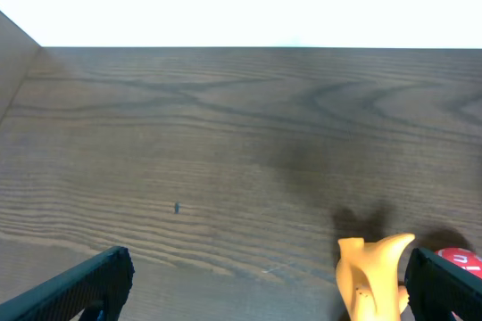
How far do the fingertips need to slide left or right to match up with the yellow toy? No need to be exact. Reply in plain English.
Answer: Around 10 centimeters to the right.
Should the arm shift up or down, in the image from its camera, to be aimed at the yellow toy? Reply in plain English.
Answer: The answer is down.
What forward distance along the gripper's pointing direction separates the fingertips from the yellow toy? No need to be exact. Reply in plain English.
Answer: Roughly 10 centimeters.
